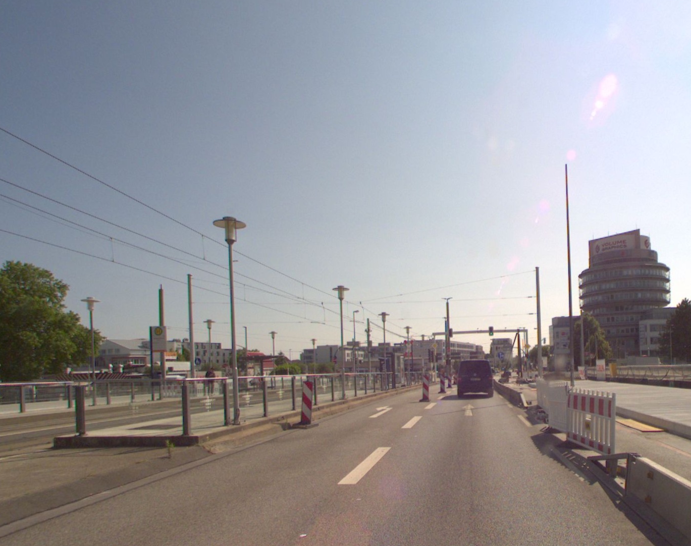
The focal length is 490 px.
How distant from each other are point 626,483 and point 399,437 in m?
6.10

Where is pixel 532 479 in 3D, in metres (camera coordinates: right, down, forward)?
(2.43, 2.63, 5.74)

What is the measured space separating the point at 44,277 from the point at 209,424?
83245 mm

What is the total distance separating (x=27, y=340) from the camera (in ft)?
247

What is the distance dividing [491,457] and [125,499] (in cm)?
506

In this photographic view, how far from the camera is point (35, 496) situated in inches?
238

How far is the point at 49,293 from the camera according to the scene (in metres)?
83.1

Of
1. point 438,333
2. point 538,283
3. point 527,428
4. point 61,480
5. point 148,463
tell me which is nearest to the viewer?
point 61,480

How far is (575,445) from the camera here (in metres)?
7.97

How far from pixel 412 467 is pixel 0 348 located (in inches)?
3236

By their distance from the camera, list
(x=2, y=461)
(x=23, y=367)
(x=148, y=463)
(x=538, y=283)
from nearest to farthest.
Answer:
1. (x=148, y=463)
2. (x=2, y=461)
3. (x=538, y=283)
4. (x=23, y=367)

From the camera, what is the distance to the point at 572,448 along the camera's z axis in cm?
775

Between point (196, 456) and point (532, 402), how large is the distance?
14.2 metres

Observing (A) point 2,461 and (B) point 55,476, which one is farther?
(A) point 2,461

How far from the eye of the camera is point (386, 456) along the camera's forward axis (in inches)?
316

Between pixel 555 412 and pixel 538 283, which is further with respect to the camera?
pixel 538 283

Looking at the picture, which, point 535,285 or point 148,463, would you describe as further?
point 535,285

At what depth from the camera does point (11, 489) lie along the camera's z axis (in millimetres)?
6545

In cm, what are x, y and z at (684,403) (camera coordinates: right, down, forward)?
(1048, 380, 1293)

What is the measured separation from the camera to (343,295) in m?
20.5

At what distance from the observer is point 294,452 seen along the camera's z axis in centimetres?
896

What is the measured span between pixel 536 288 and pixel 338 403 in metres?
26.5

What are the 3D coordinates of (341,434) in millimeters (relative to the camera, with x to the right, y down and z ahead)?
(-49, 3685, 11283)
